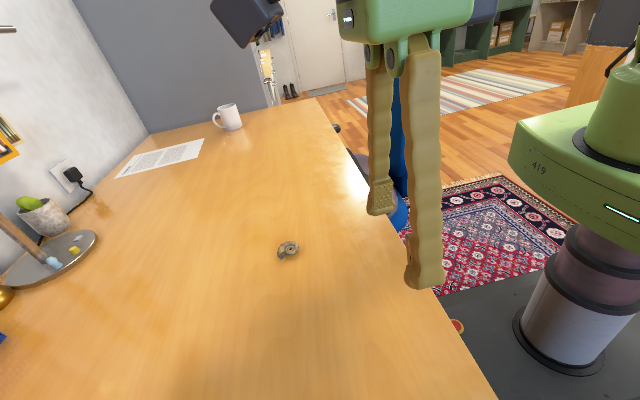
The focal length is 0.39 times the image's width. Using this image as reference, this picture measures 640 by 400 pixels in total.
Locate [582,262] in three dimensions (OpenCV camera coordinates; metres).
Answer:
(0.522, 0.124, 0.524)

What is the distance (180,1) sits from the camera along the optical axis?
1076 mm

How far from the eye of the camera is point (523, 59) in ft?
12.743

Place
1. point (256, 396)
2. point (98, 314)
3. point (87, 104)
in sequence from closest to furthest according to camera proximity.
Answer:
point (256, 396), point (98, 314), point (87, 104)

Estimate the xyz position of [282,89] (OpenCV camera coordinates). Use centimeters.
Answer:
(-64.8, -190.9, 455.8)

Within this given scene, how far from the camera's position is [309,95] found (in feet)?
14.176

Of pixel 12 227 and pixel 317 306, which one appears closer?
pixel 317 306

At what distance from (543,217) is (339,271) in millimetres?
1500

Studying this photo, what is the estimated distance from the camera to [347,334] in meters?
0.350

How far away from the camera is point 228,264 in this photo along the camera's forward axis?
494mm

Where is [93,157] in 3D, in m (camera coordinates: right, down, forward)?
(-0.813, -0.152, 0.946)

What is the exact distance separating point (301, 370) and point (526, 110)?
10.202 feet

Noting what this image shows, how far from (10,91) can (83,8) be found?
0.574 metres

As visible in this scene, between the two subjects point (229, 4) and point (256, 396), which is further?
point (256, 396)

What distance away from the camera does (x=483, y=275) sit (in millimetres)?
1187

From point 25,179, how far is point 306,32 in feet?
14.268

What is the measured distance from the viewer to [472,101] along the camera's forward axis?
9.495ft

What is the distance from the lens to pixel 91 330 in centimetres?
42.7

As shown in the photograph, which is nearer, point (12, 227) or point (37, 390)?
point (37, 390)

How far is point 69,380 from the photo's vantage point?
1.200 ft

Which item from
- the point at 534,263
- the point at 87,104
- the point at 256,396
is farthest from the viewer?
the point at 534,263

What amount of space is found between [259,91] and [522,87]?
10.354 feet
